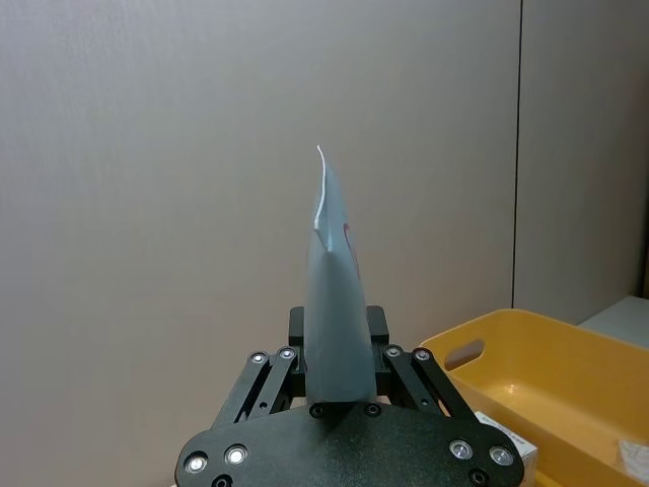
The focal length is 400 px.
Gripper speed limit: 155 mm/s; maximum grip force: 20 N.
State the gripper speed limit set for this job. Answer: The gripper speed limit is 155 mm/s.
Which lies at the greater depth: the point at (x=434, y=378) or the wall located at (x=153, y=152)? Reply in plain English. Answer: The wall located at (x=153, y=152) sits farther back.
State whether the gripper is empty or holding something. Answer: The gripper is holding a pale blue packet.
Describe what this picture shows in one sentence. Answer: A black robotic gripper holds a pale blue packet upright in front of a plain grey wall or panel, with a yellow plastic bin on the right.
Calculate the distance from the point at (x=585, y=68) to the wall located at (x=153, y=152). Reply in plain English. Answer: Estimated: 25.6 inches.
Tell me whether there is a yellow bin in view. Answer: Yes, on the right.
